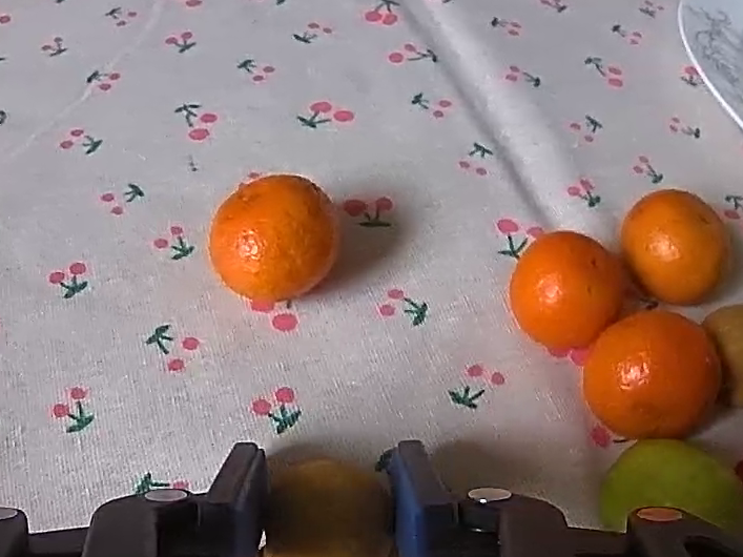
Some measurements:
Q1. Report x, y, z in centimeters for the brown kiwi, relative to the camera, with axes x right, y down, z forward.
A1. (-0.1, 4.5, 13.2)

